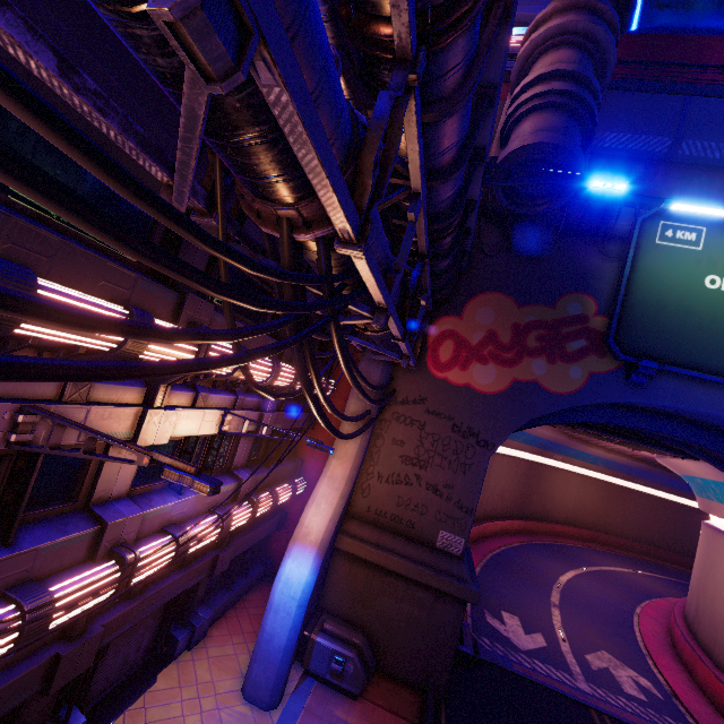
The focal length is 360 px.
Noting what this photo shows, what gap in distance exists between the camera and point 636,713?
1507cm

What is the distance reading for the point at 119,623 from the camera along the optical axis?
8.12 metres

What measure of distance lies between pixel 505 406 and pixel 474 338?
2.84 m

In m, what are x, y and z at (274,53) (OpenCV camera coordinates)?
(-0.46, -1.62, 1.90)

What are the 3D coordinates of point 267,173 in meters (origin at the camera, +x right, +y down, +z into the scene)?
(-0.88, -1.76, 3.38)

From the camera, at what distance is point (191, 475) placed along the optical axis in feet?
14.3

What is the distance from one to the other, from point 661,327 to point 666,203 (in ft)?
13.9

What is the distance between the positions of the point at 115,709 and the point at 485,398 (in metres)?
13.9

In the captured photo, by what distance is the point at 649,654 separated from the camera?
2034 cm

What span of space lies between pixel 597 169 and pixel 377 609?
2052 cm

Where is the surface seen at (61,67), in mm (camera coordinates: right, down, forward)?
(-2189, -2148, 2639)

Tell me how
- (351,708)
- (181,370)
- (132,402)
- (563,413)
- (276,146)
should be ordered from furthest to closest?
(563,413) > (351,708) > (132,402) > (276,146) > (181,370)

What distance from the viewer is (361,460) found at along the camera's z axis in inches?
505

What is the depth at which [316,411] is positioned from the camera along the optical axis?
672 centimetres

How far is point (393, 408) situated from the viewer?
14.5 metres

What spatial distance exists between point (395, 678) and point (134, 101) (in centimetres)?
1726

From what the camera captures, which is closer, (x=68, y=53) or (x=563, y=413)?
(x=68, y=53)

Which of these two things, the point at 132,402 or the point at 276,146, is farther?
the point at 132,402

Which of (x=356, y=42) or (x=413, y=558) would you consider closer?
(x=356, y=42)

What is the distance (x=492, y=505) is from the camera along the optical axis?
1379 inches

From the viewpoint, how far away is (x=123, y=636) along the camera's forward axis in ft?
30.4

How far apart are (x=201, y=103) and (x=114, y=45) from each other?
15.6ft

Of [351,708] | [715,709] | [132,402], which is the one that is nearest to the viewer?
[132,402]
